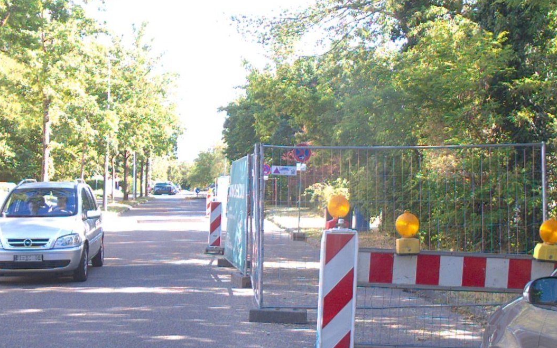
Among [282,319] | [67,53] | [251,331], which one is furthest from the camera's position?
[67,53]

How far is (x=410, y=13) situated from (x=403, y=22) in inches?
35.9

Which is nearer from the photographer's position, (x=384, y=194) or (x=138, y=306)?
(x=138, y=306)

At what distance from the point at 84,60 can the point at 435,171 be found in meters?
21.7

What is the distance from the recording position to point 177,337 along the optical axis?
866cm

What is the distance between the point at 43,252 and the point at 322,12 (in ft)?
43.6

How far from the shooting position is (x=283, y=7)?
24.8m

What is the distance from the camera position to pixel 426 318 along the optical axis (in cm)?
1081

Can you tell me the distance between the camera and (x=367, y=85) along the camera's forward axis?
1915cm

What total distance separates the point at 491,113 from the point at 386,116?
303 cm

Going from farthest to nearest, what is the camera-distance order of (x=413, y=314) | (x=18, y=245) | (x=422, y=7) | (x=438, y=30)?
(x=422, y=7) > (x=438, y=30) > (x=18, y=245) > (x=413, y=314)

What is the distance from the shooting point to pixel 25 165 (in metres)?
64.7

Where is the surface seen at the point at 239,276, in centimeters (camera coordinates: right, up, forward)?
(-63, -159, 1376)

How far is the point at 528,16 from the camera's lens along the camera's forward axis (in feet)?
51.7

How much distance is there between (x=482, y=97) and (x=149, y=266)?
6821 mm

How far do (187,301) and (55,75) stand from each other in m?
19.0

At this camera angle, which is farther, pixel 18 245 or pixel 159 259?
pixel 159 259

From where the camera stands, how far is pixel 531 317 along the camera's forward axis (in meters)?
4.36

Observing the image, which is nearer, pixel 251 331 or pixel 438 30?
pixel 251 331

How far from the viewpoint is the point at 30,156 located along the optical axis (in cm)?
6502

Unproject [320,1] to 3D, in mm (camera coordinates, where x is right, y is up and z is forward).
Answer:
(1263, 4996, 26137)

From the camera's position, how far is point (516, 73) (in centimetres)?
1558

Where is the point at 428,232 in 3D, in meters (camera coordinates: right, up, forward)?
(3.49, -1.29, 20.06)
